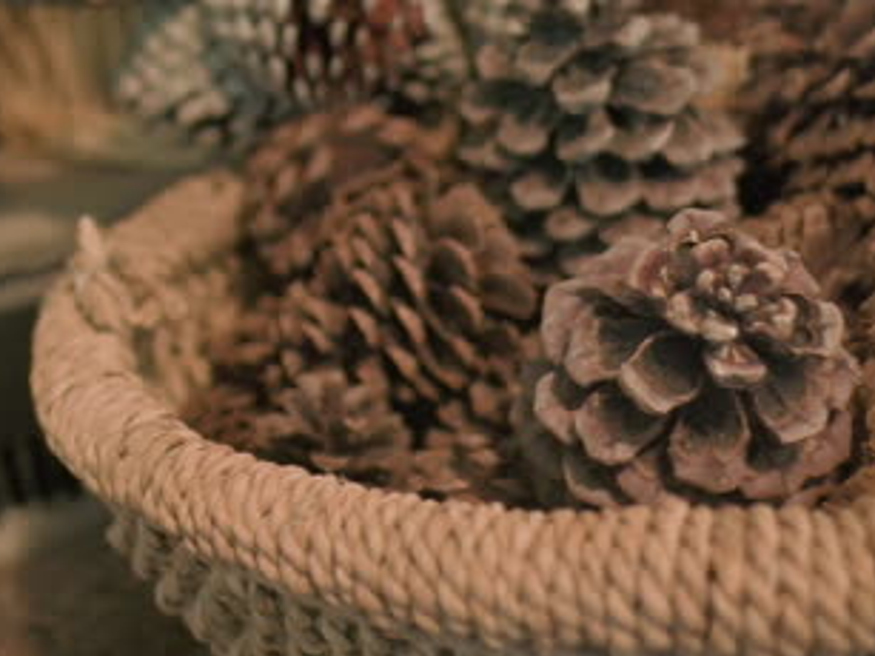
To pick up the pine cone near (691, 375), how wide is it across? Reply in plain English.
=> Maybe 7.0 cm.
